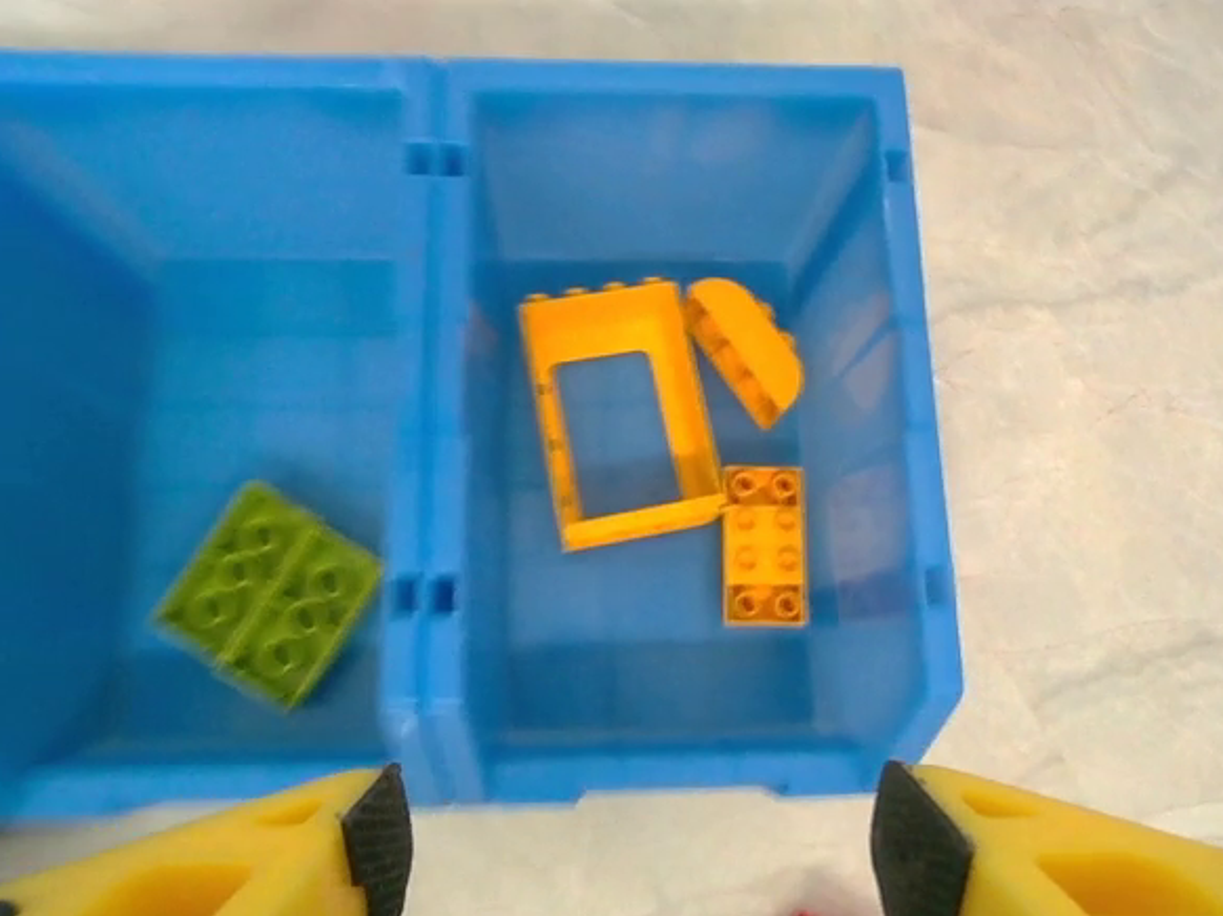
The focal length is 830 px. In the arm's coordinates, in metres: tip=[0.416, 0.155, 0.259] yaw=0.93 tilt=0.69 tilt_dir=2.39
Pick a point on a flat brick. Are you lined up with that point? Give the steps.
Flat brick: pixel (765, 543)
Going straight down, the gripper lands at: (583, 722)
Offset right in the picture ≈ 0.072 m
Offset up in the picture ≈ 0.070 m
Picture right, in the arm's axes = (cos(yaw), sin(yaw)) = (cos(0.93), sin(0.93)) = (0.598, 0.802)
Picture up, in the arm's axes = (-sin(yaw), cos(yaw)) = (-0.802, 0.598)
Move = offset right × picture right + offset up × picture up = 0.072 × (0.598, 0.802) + 0.070 × (-0.802, 0.598) = (-0.013, 0.100) m
Goal = tip + move = (0.416, 0.155) + (-0.013, 0.100) = (0.403, 0.255) m
Length of the move = √((-0.013)² + 0.100²) = 0.101 m
Lined up (within 0.02 m)? 0.101 ≥ 0.02, so no
